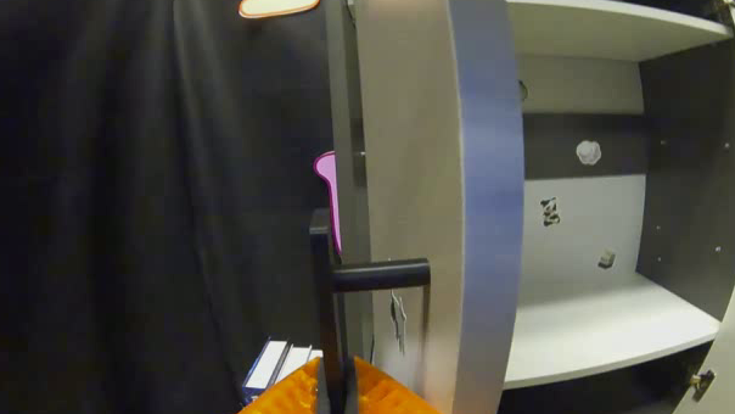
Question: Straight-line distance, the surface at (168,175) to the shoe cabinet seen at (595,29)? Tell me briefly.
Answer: Around 29.2 inches, point to point.

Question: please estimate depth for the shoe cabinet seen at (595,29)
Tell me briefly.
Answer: Roughly 13.1 inches.

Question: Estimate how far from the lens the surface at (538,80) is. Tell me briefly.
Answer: Estimated at 19.4 inches.

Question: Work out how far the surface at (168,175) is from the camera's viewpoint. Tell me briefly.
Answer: About 26.6 inches.

